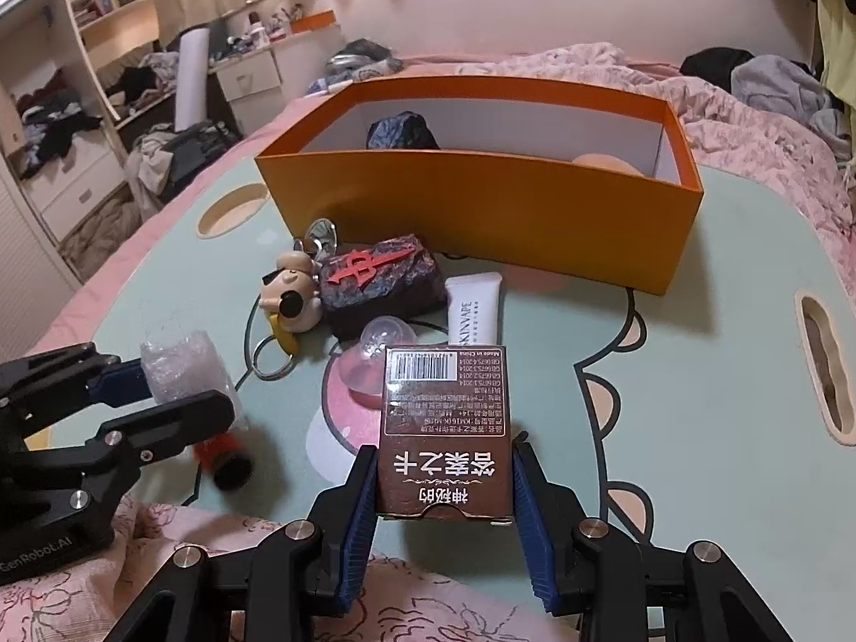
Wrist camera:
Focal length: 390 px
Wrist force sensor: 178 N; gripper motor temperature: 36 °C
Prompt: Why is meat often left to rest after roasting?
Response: Resting lets the juices settle, so less runs out when the meat is cut.

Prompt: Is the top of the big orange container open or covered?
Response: Open

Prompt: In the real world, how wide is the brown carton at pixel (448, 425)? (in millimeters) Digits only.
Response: 39

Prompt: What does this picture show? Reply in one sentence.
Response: A black gripper holds a small brown box with Chinese writing over a pale green table on a bed, with an orange box and various small items on the table and another gripper at the left.

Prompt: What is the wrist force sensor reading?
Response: 178 N

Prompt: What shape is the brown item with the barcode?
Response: It is rectangular, like a small block.

